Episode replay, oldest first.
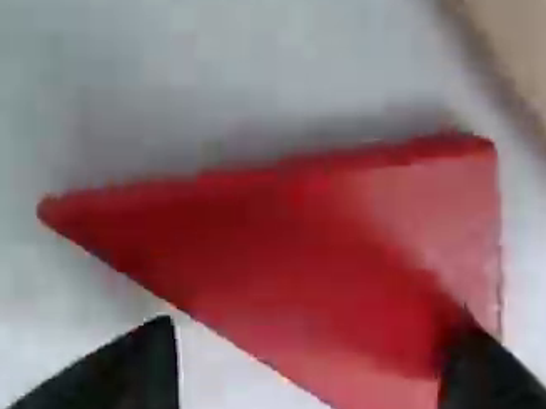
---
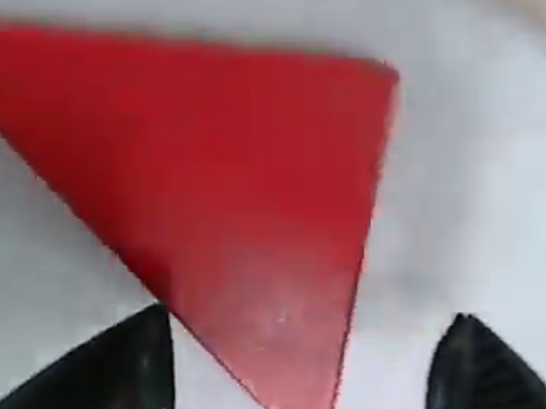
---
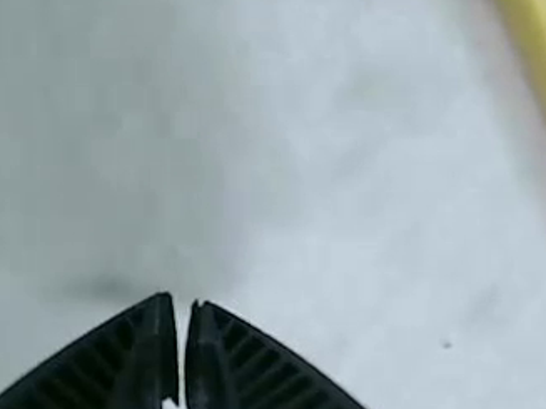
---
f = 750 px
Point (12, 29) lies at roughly 4.5 inches from the camera.
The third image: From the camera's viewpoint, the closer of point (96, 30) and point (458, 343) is point (96, 30).
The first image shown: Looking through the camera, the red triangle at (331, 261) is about 4.7 inches away.
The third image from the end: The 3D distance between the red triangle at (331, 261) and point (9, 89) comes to 2.2 inches.
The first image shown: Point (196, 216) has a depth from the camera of 4.5 inches.
